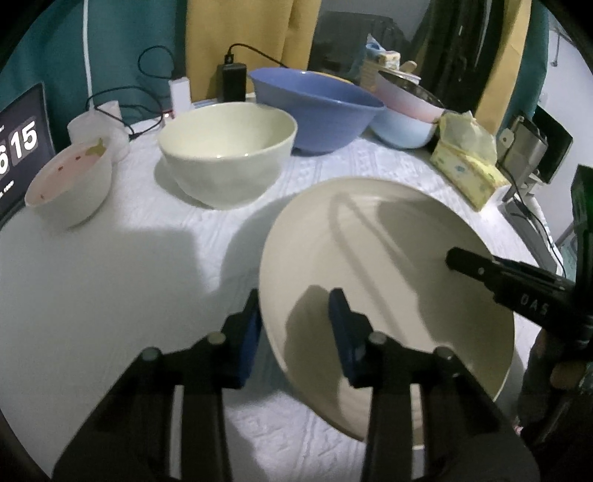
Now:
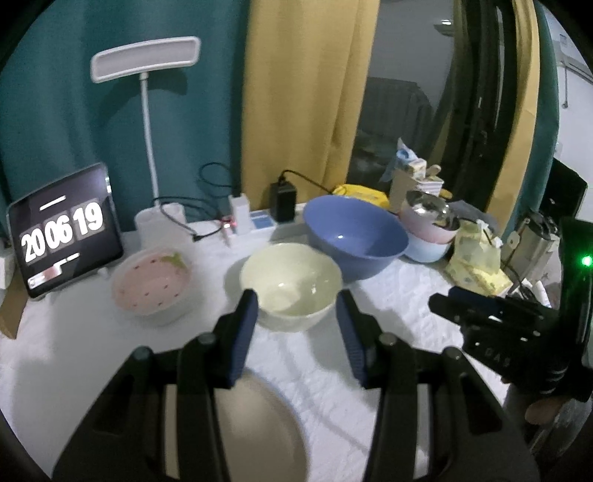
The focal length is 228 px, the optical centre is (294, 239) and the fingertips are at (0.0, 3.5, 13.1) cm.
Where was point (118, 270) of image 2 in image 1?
[39, 174]
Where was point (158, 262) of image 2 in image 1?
[83, 157]
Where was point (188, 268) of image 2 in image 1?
[107, 148]
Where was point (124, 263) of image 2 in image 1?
[47, 166]
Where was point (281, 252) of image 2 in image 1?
[217, 111]
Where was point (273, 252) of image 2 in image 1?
[207, 112]
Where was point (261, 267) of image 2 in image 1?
[192, 130]
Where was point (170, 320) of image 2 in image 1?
[86, 216]
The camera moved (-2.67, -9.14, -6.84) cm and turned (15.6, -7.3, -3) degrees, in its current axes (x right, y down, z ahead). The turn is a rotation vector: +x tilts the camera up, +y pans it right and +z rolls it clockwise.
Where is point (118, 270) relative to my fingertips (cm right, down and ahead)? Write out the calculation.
Match in image 1: (39, 174)
Lens distortion: too large to triangulate
Depth ≈ 24.1 cm
Right of the camera ≈ -24.1 cm
Down from the camera ≈ 4.2 cm
Offset = (right, down, depth) - fingertips = (-24.1, 4.2, 24.1) - (0.0, 3.5, 13.1) = (-24.1, 0.7, 11.0) cm
Between the fingers? no
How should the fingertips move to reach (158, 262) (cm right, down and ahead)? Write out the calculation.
Match in image 1: (83, 157)
Lens distortion: too large to triangulate
Depth ≈ 29.1 cm
Right of the camera ≈ -20.0 cm
Down from the camera ≈ 3.4 cm
Offset = (right, down, depth) - fingertips = (-20.0, 3.4, 29.1) - (0.0, 3.5, 13.1) = (-20.0, -0.1, 16.0) cm
Between the fingers? no
